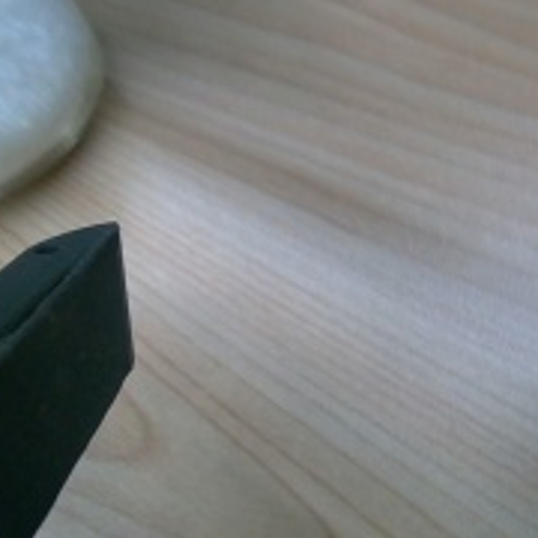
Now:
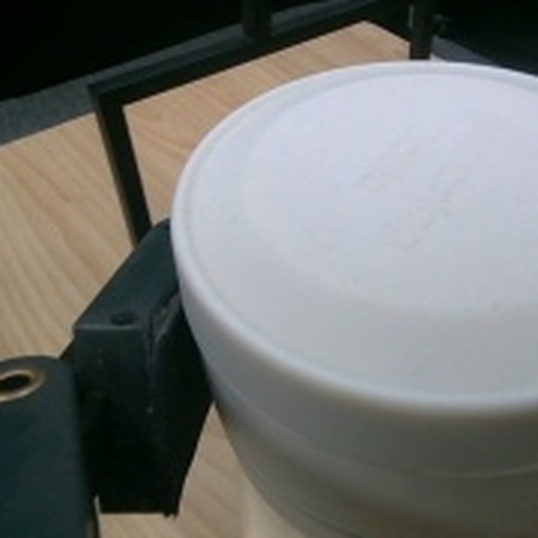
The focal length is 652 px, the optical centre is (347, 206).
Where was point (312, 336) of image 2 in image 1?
out of view
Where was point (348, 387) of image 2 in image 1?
out of view
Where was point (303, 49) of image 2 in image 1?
out of view
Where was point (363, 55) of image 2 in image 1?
out of view
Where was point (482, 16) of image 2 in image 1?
out of view
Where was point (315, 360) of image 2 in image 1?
out of view
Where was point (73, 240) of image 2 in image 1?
out of view
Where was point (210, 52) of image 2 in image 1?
out of view
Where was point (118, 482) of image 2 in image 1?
on the gripper
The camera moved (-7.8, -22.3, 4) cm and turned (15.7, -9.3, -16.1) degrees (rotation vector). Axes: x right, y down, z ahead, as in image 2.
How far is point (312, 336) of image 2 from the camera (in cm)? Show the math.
In image 1: out of view, so can't triangulate
Depth ≈ 5.7 cm
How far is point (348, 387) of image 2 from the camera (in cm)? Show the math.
In image 1: out of view, so can't triangulate
Depth ≈ 5.5 cm
